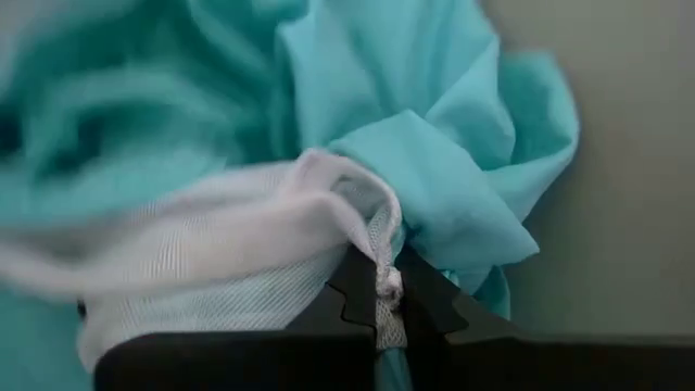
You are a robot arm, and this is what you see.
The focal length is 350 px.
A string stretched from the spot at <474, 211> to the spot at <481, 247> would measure 0.6 in.
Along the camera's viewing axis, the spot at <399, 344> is 3.2 in out.
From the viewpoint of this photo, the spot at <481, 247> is 4.5 in away.
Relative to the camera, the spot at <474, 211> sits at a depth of 4.2 in.
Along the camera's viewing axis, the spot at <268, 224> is 3.9 in out.
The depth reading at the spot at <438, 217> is 4.2 in.
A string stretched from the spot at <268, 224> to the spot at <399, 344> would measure 1.9 in.
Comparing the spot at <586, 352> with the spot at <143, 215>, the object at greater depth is the spot at <143, 215>.
